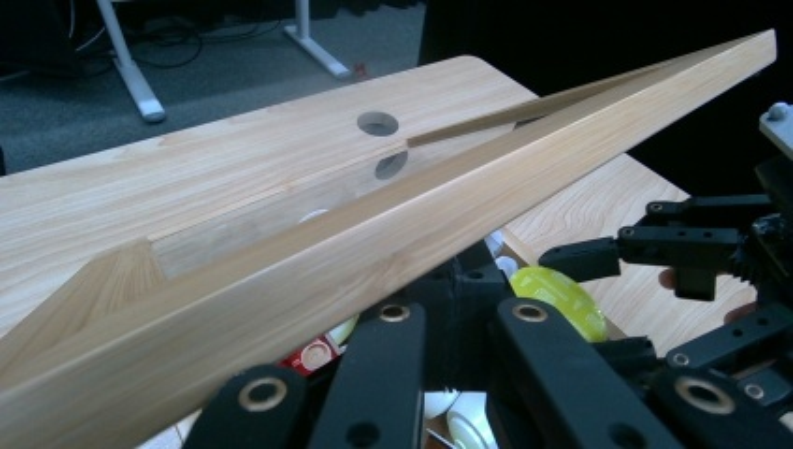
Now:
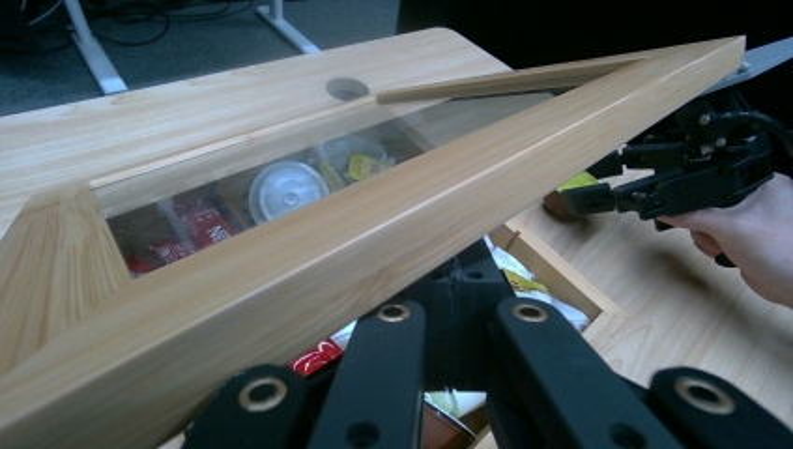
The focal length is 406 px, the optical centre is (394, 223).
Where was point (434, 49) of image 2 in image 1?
[461, 79]
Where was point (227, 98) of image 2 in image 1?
[263, 136]
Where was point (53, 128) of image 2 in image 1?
[107, 170]
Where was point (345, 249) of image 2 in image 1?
moved
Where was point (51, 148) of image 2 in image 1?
[106, 191]
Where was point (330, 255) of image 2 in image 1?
moved
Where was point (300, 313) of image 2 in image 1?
moved
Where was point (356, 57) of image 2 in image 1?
[385, 89]
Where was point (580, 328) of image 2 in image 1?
hidden
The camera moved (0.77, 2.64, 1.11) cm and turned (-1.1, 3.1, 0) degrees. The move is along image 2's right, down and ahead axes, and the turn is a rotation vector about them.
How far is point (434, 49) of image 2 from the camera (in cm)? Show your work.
Same point in image 1: (461, 79)
Lens distortion: small
Without the rotation = (461, 79) rotated by (1.1, -3.1, 0) degrees = (439, 71)
Disparity in y = 71 - 49 = 22 px
Pixels from centre = 71 - 223 = -152 px
Depth = (focal length × move down - pixels from centre × move ahead) / disparity = (406 × 2.64 - (-152) × 1.11) / 22 = (1071.84 - (-168.72)) / 22 = 1240.56 / 22 = 56.4 cm
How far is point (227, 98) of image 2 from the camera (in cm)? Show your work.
Same point in image 1: (263, 136)
Lens distortion: small
Without the rotation = (263, 136) rotated by (1.1, -3.1, 0) degrees = (238, 126)
Disparity in y = 126 - 98 = 28 px
Pixels from centre = 126 - 223 = -97 px
Depth = (focal length × move down - pixels from centre × move ahead) / disparity = (406 × 2.64 - (-97) × 1.11) / 28 = (1071.84 - (-107.67)) / 28 = 1179.51 / 28 = 42.1 cm
